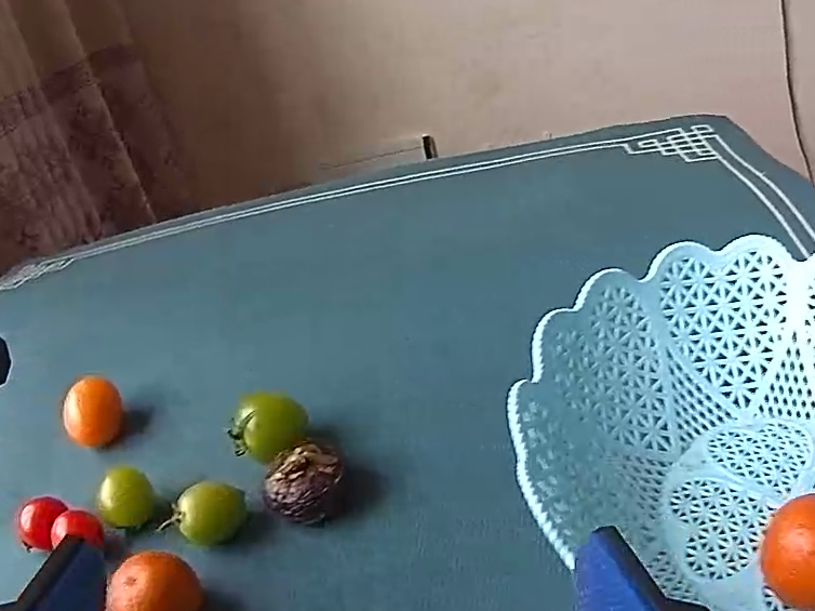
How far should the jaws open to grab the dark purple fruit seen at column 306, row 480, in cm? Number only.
3.5
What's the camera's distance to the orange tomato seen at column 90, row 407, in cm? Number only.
36.0
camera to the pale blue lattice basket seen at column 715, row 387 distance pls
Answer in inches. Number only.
9.9
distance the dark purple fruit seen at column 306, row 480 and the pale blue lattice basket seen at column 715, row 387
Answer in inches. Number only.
7.1
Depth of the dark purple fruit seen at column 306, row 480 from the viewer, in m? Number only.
0.276
